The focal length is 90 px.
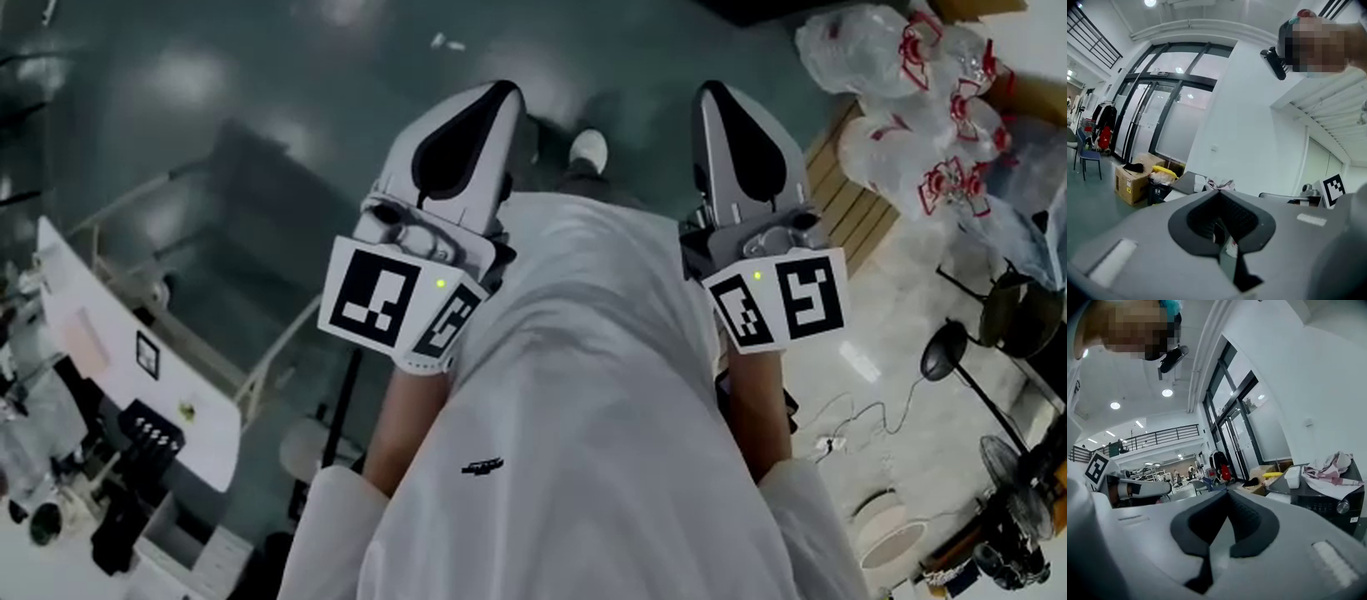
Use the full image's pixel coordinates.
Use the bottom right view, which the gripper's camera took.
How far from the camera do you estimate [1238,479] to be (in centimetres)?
328.3

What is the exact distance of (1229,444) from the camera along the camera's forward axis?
3.277 metres

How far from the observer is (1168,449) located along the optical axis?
15.582ft

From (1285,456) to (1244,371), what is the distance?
2.164 m

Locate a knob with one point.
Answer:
(1343, 506)

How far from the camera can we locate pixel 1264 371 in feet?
3.286

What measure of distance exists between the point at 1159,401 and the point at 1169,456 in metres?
3.453

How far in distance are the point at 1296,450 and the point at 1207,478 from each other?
6.845ft

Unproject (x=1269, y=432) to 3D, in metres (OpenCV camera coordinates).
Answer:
(1.070, -0.355, 1.617)

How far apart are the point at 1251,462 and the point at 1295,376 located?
212.8cm

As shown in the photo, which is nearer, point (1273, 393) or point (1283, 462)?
point (1273, 393)

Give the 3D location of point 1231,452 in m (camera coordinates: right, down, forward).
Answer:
(0.531, 0.077, 3.268)

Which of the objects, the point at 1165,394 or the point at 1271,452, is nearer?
the point at 1271,452

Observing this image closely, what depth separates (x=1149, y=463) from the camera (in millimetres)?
5385

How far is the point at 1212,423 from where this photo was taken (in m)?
4.366

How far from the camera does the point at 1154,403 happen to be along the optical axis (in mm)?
4160

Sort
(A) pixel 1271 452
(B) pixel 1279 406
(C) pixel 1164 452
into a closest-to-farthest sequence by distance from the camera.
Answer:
(B) pixel 1279 406, (A) pixel 1271 452, (C) pixel 1164 452

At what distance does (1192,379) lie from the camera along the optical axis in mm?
3169
